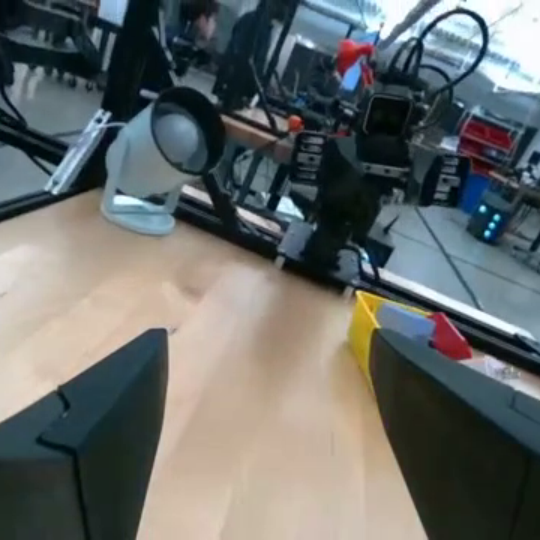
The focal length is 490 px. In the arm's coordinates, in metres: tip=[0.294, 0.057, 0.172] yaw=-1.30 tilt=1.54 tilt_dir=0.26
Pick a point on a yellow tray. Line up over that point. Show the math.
Yellow tray: at (360, 320)
Going straight down, the gripper lands: below the picture
Offset right in the picture ≈ 0.188 m
Offset up in the picture ≈ 0.373 m
Picture right, in the arm's axes = (cos(yaw), sin(yaw)) = (cos(-1.30), sin(-1.30)) = (0.267, -0.964)
Picture up, in the arm's axes = (-sin(yaw), cos(yaw)) = (0.964, 0.267)
Move = offset right * picture right + offset up * picture up = 0.188 * (0.267, -0.964) + 0.373 * (0.964, 0.267) = (0.410, -0.082) m
Target = tip + move = (0.294, 0.057) + (0.410, -0.082) = (0.704, -0.025) m
Length of the move = sqrt(0.410^2 + (-0.082)^2) = 0.418 m
Lined up already (within 0.02 m)? 0.418 >= 0.02, so no
